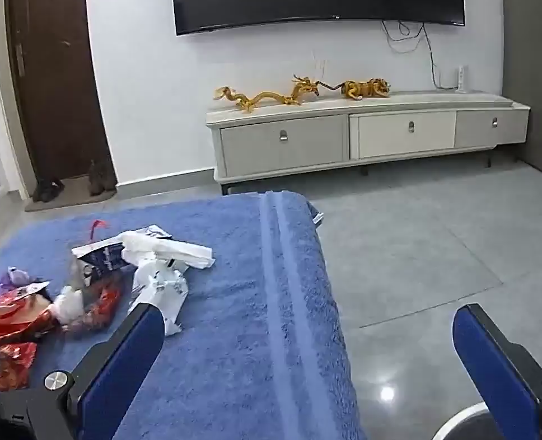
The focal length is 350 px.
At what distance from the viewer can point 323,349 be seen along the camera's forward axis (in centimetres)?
28.6

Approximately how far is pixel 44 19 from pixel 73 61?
43.8 cm

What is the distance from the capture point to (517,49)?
5.003 ft

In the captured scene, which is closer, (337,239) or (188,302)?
(188,302)

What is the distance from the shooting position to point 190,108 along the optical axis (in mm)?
1665

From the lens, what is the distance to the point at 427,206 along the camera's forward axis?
4.643 ft

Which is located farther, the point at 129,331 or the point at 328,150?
the point at 328,150

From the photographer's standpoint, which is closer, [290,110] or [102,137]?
[290,110]

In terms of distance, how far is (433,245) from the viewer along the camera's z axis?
3.858 feet

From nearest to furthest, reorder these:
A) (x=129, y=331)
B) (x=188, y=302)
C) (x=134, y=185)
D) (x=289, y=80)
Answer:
(x=129, y=331) < (x=188, y=302) < (x=289, y=80) < (x=134, y=185)

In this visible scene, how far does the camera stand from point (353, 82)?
5.241 ft

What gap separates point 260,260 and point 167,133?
58.68 inches

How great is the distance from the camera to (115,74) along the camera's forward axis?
1.533 meters

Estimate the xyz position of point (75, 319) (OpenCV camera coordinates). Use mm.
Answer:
(-212, 107, 316)

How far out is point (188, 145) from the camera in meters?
1.757

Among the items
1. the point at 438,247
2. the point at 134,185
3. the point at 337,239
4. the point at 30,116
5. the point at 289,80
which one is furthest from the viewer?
the point at 30,116

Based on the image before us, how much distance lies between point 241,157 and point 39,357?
130.8 centimetres

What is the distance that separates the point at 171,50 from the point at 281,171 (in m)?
0.827

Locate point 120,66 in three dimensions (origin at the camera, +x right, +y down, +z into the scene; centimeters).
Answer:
(-78.8, -76.4, 151.5)

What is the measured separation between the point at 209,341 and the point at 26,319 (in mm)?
232

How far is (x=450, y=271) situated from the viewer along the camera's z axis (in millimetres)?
1033

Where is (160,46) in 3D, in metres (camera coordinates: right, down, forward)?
(-0.571, -0.845, 1.493)

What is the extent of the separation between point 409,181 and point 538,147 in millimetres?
923
